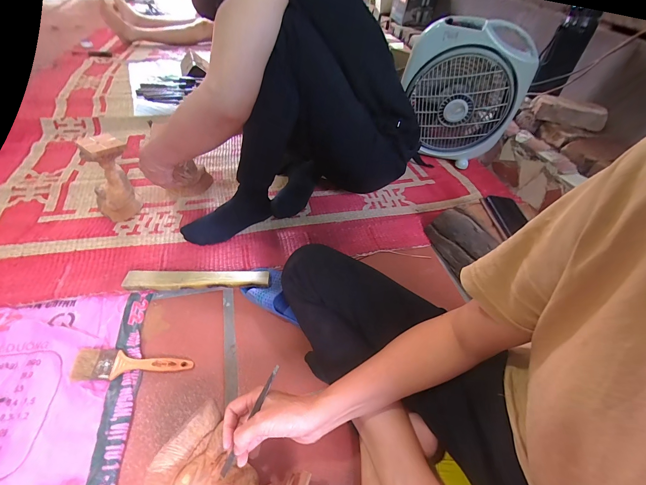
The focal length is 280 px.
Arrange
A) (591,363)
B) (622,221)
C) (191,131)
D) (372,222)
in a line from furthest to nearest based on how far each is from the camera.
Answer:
(372,222) > (191,131) > (591,363) > (622,221)

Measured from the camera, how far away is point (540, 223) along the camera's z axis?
0.246 meters

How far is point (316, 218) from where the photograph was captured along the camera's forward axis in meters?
0.747

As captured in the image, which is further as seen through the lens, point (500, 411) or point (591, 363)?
point (500, 411)

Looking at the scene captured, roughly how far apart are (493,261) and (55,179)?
1025 millimetres

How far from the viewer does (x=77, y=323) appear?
0.508m

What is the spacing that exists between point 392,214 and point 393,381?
1.688ft

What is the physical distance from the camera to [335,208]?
2.559 ft

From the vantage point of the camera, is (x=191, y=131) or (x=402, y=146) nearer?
(x=191, y=131)

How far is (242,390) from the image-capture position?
0.466m

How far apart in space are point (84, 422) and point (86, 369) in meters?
0.077

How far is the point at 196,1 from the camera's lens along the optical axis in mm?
570

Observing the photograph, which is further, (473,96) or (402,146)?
(473,96)

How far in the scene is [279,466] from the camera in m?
0.408

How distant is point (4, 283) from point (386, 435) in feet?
2.452

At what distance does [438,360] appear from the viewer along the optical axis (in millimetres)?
359

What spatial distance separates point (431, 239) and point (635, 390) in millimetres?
572

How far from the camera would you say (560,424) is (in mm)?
225

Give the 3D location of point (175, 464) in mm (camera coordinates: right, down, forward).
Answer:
(-173, 260, 325)

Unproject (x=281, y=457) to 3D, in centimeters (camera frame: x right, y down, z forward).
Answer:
(-6.2, 32.1, 41.4)

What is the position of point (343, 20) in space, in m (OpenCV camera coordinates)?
(0.036, -0.387, 0.485)

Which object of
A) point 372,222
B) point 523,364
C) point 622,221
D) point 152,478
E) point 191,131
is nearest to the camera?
point 622,221

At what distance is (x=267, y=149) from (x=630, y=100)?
1.119m
